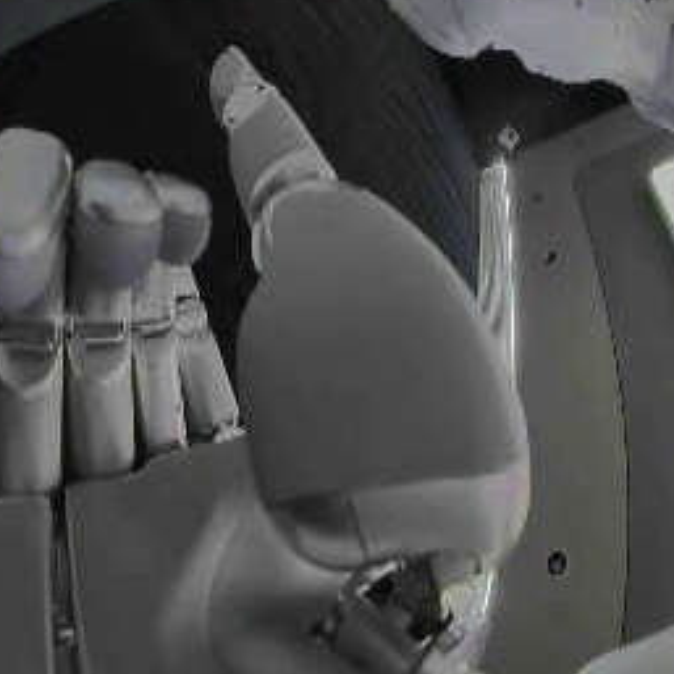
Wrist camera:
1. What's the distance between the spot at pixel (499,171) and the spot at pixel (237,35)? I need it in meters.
2.467 meters.
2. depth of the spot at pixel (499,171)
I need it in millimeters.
2663 millimeters.
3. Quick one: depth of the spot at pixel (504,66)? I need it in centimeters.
237.8 centimeters.
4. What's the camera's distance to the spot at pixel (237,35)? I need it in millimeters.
837 millimeters.
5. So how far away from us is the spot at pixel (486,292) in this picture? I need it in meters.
2.097 meters.
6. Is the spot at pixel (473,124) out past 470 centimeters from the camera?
No.
